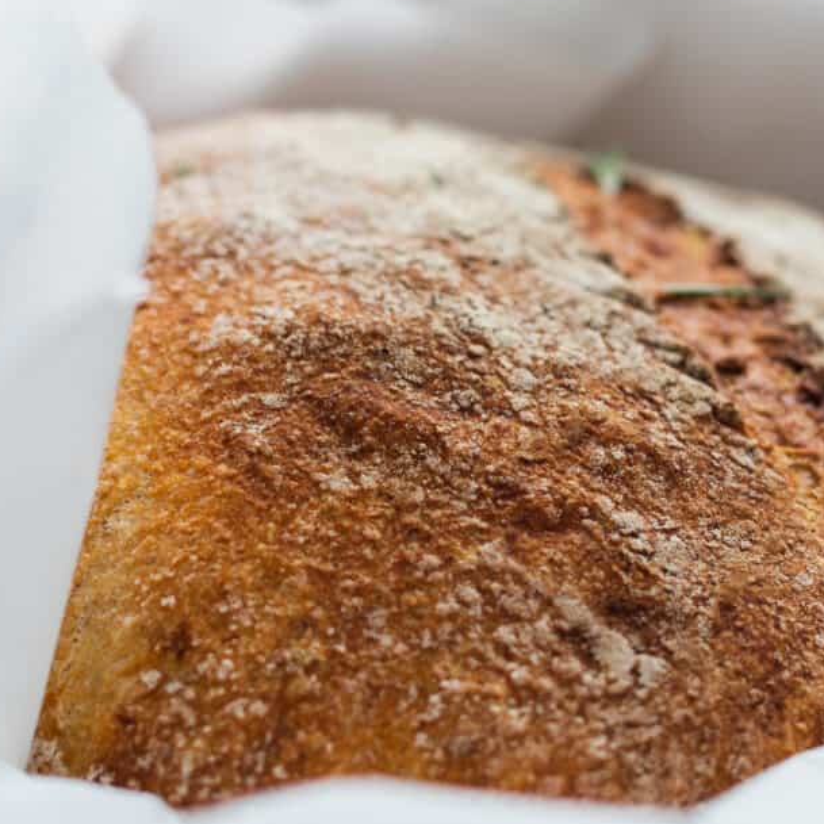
Q1. What does the rosemary sprig seen at [723, 292] measure lengthwise in millimetres? No need to be exact. Just the number.
A1. 23

